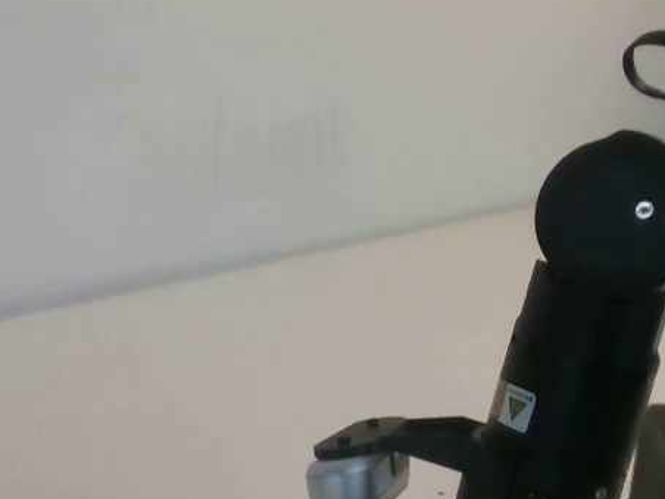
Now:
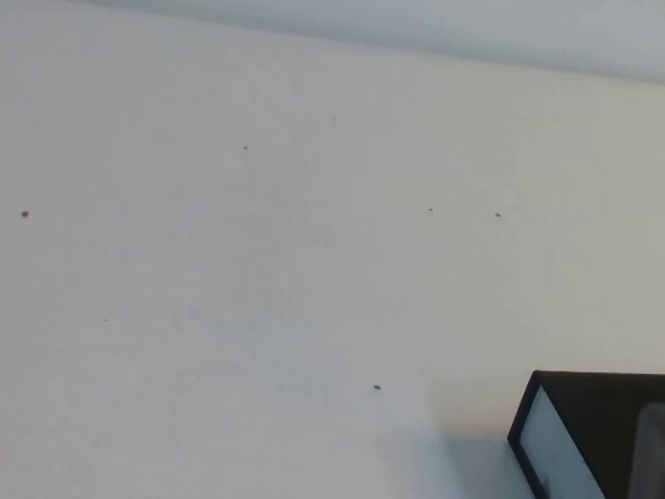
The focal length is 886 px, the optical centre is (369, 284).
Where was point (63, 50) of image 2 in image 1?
out of view
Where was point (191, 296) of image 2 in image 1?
out of view
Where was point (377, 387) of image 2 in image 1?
out of view
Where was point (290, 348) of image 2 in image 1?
out of view
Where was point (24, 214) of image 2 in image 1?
out of view
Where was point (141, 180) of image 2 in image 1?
out of view
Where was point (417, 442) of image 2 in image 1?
out of view
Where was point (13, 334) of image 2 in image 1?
out of view
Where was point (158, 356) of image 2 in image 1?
out of view
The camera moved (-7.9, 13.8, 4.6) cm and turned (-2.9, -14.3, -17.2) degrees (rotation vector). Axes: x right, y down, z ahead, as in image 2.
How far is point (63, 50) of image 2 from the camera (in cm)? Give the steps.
Match in image 1: out of view, so can't triangulate
Depth by eye ≈ 55.5 cm
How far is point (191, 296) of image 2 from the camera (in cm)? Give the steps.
Match in image 1: out of view, so can't triangulate
Depth by eye ≈ 37.2 cm
